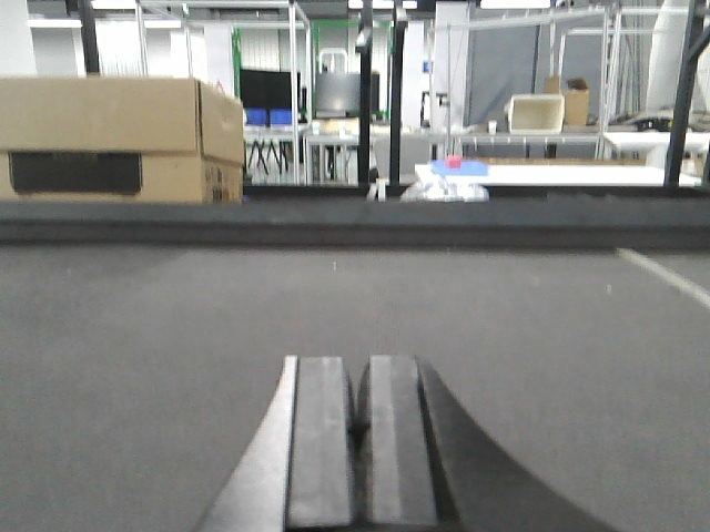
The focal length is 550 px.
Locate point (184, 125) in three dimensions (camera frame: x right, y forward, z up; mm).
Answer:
(-292, 958, 212)

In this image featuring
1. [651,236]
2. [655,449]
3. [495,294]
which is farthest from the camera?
[651,236]

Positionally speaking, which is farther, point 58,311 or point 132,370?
point 58,311

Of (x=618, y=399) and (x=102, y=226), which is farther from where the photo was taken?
(x=102, y=226)

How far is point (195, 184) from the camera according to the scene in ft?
3.209

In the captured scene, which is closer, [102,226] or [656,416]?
[656,416]

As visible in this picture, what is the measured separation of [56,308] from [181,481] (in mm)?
410

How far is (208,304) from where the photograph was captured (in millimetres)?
703

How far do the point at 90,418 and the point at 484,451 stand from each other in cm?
44.5

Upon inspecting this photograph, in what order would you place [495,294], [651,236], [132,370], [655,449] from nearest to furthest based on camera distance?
[655,449] → [132,370] → [495,294] → [651,236]

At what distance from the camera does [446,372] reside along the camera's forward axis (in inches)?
20.67

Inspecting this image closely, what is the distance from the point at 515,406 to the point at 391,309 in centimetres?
23.9

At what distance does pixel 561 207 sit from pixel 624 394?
520 millimetres

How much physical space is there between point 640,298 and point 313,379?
0.715 m

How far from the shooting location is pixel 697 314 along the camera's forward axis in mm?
665

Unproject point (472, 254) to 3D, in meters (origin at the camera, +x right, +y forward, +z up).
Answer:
(0.197, 0.913, -0.011)

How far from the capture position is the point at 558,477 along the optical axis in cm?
37.7

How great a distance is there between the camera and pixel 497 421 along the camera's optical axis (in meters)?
0.443

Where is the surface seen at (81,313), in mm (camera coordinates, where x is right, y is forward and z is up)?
(-331, 676, -80)

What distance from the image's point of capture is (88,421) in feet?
1.467

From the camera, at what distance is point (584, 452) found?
40.3 centimetres

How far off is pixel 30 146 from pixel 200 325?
1.920 ft

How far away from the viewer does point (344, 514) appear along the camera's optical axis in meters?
0.080
